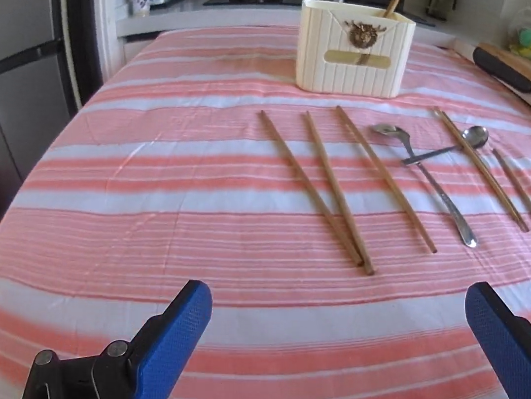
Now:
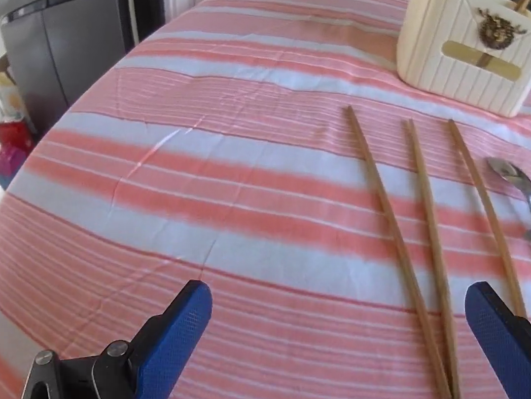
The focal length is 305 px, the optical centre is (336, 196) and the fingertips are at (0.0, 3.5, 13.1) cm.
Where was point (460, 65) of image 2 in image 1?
[341, 67]
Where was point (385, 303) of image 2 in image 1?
[301, 212]
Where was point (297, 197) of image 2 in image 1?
[233, 166]
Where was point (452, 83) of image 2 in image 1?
[338, 82]
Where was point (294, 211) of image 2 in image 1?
[232, 173]
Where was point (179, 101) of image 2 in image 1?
[139, 127]
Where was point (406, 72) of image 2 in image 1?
[302, 82]
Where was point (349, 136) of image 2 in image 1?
[264, 128]
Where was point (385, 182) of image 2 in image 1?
[292, 150]
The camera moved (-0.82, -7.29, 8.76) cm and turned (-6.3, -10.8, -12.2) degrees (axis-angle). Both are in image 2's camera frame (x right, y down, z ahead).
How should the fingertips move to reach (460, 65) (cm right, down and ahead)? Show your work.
Match in image 1: (341, 67)
Lens distortion: too large to triangulate
Estimated depth ≈ 28.0 cm
Right of the camera ≈ 12.9 cm
Down from the camera ≈ -13.7 cm
Offset = (right, down, depth) − fingertips = (12.9, -13.7, 28.0) − (0.0, 3.5, 13.1) = (12.9, -17.2, 14.9) cm
Between the fingers? no
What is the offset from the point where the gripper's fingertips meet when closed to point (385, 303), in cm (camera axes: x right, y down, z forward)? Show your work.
Match in image 1: (301, 212)
Lens distortion: small
Without the rotation = (301, 212) rotated by (6.3, 10.8, 12.2) degrees = (359, 177)
Shift in y = 177 − 303 = -126 px
Pixels from centre = 177 − 196 = -19 px
Depth = (focal length × move down − pixels from centre × move ahead) / shift = (305 × (-7.29) − (-19) × 8.76) / (-126) = (-2223.45 − (-166.44)) / (-126) = -2057.01 / (-126) = 16.3 cm
Right of the camera ≈ 2.8 cm
Down from the camera ≈ 6.0 cm
Offset = (right, down, depth) − fingertips = (2.8, 6.0, 16.3) − (0.0, 3.5, 13.1) = (2.8, 2.5, 3.2) cm
Between the fingers? no
